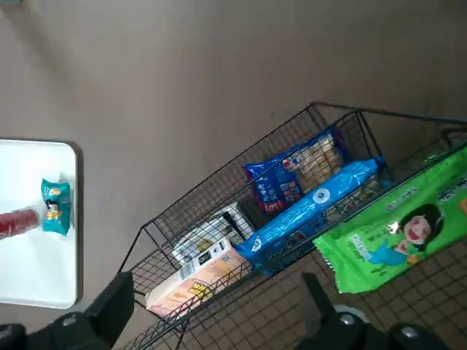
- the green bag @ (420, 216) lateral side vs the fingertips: right
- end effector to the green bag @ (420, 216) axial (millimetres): 32
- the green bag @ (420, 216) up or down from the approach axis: up
